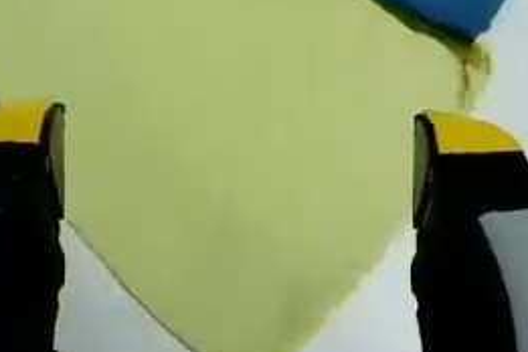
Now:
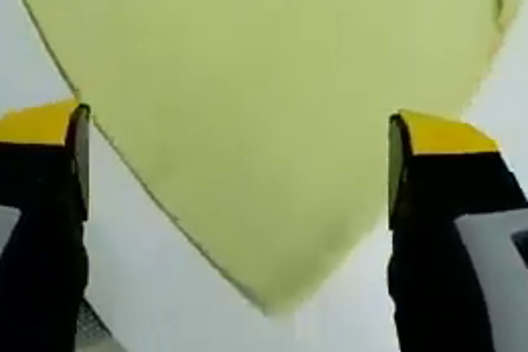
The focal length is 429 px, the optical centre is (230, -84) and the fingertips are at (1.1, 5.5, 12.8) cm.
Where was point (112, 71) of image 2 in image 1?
[82, 167]
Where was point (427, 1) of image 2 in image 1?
[390, 90]
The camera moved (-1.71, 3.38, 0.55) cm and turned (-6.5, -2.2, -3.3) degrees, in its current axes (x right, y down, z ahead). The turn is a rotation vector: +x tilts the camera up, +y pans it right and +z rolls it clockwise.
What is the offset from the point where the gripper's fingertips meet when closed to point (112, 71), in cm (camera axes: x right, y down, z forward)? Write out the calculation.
In image 1: (82, 167)
Lens distortion: too large to triangulate
Estimated depth ≈ 18.2 cm
Right of the camera ≈ -5.4 cm
Down from the camera ≈ 7.1 cm
From the fingertips = (right, down, depth) - fingertips = (-5.4, 7.1, 18.2) - (1.1, 5.5, 12.8) = (-6.5, 1.6, 5.4) cm
If I closed now, would that point be between the fingertips? no
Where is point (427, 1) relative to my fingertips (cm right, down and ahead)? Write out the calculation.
In image 1: (390, 90)
Lens distortion: too large to triangulate
Estimated depth ≈ 23.3 cm
Right of the camera ≈ 11.8 cm
Down from the camera ≈ 5.1 cm
From the fingertips = (right, down, depth) - fingertips = (11.8, 5.1, 23.3) - (1.1, 5.5, 12.8) = (10.7, -0.4, 10.5) cm
If I closed now, would that point be between the fingertips? no
